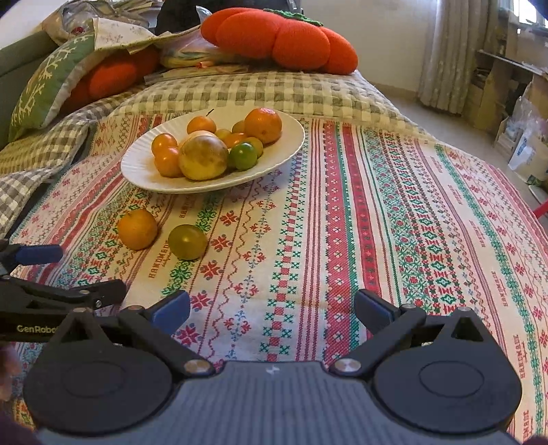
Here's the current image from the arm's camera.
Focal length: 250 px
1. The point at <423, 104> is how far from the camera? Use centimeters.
173.0 centimeters.
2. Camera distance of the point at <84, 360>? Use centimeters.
4.7 centimeters.
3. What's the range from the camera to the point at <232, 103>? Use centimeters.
36.7 centimeters.
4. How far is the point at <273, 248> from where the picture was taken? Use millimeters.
207 millimeters.
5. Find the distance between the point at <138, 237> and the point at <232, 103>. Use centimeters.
27.4 centimeters.
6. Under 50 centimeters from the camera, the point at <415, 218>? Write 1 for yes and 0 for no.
1
